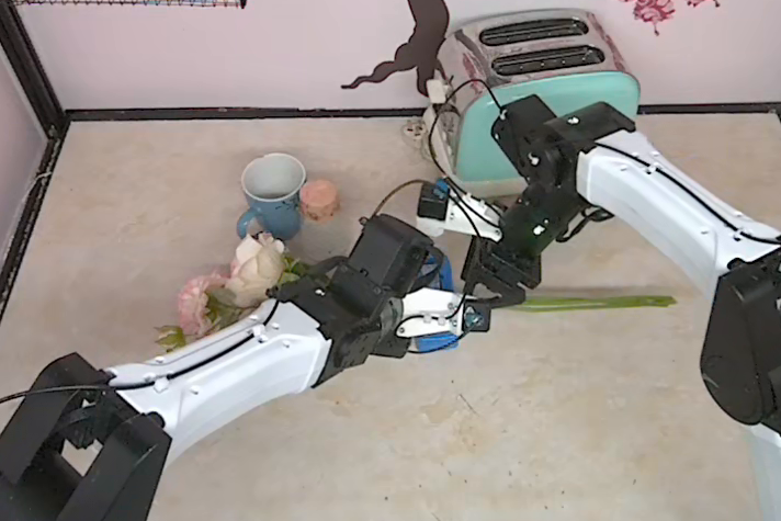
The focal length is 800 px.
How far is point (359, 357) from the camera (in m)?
0.68
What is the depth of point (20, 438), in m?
0.47
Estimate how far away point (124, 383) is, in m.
0.49
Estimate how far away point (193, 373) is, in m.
0.52
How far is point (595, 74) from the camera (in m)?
1.03
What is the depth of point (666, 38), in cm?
119.9
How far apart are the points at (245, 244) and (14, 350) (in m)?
0.36
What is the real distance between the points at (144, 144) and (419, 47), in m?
0.44
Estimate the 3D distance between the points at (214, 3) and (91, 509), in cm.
59.0
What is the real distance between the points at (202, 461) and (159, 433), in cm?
47.2
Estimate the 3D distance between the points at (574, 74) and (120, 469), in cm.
75.6
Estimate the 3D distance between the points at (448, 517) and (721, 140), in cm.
70.6
